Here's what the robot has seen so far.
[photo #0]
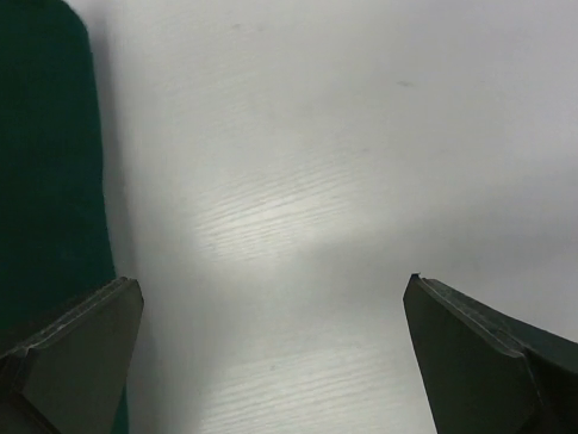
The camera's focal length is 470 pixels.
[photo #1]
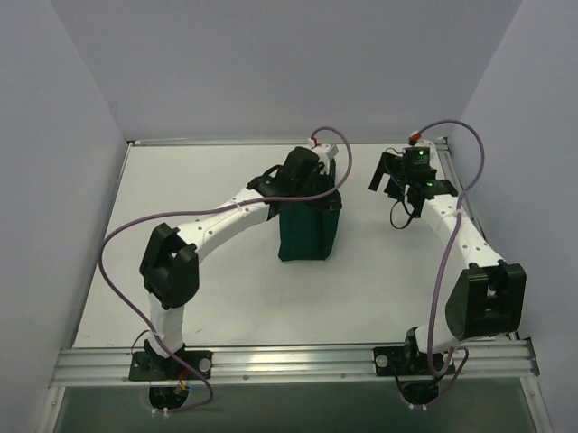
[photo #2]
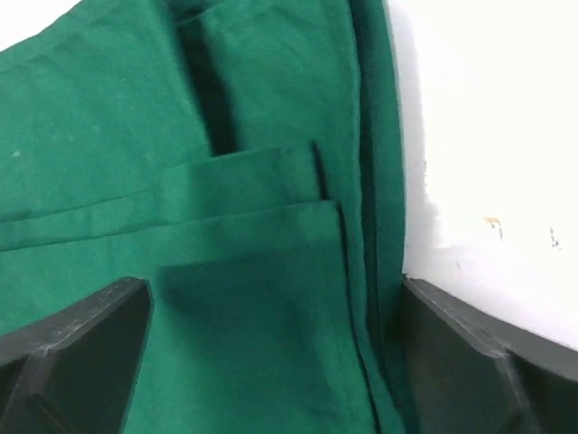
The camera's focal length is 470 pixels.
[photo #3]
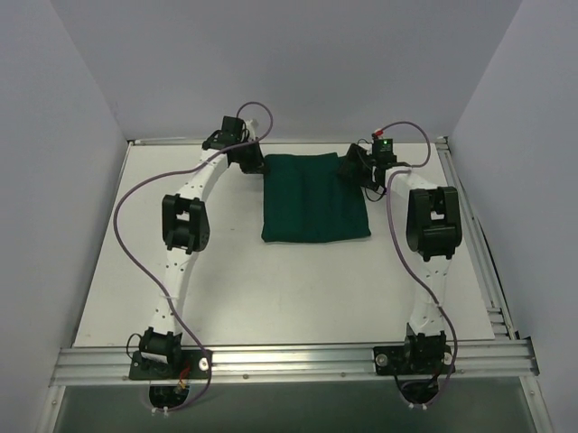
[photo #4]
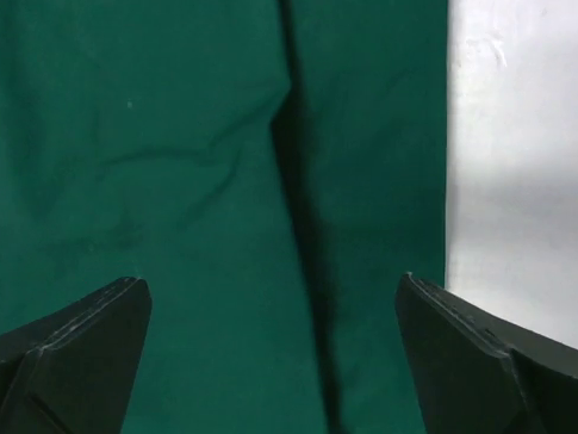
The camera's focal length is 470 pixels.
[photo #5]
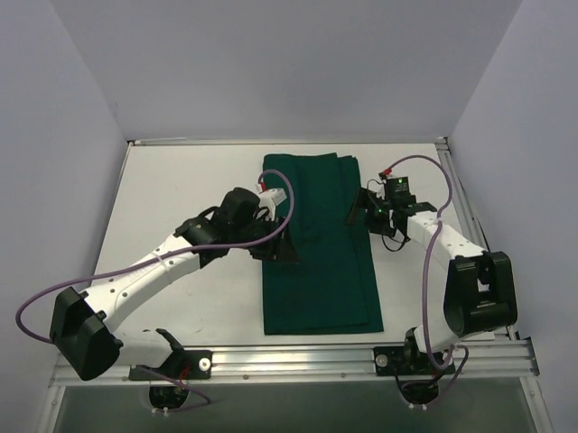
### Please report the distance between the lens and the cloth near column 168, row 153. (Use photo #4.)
23.2 cm

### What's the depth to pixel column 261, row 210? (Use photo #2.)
14.0 cm

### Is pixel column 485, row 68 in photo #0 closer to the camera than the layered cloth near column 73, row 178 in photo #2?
no

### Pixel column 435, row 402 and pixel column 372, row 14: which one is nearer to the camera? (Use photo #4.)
pixel column 435, row 402

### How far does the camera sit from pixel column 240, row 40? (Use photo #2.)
14.7 cm

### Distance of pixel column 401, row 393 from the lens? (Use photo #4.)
21.5 cm

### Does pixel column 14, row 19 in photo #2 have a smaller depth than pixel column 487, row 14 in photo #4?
no

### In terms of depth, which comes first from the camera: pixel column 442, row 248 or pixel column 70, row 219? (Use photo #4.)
pixel column 442, row 248

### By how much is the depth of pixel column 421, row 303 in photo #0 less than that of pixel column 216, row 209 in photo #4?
9.6 cm

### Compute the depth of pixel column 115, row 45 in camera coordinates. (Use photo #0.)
33.5 cm

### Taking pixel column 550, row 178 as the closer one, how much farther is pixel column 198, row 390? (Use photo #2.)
3.0 cm

